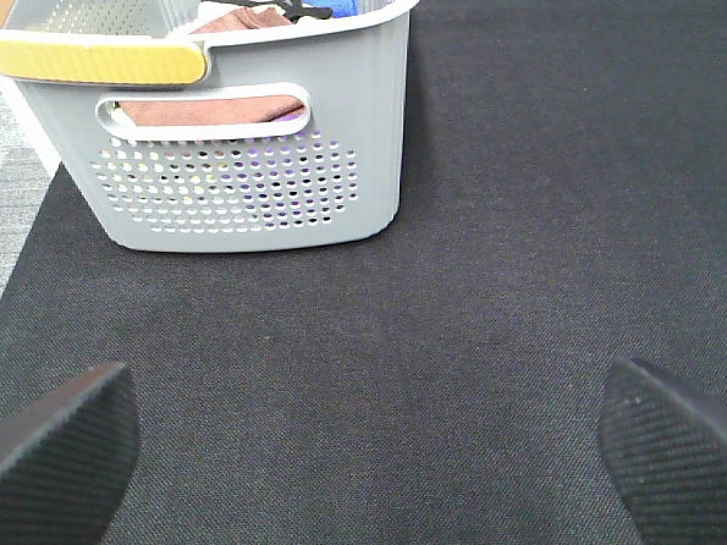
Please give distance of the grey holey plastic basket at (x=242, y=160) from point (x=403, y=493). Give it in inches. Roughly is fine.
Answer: 8 inches
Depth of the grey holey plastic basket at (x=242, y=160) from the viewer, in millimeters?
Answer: 360 millimeters
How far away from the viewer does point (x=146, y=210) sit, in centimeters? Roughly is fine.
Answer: 40 centimeters
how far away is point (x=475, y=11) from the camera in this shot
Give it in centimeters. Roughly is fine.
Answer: 63 centimeters
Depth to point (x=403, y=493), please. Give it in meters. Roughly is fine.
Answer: 0.34 meters
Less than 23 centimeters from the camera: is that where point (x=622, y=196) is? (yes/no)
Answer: No
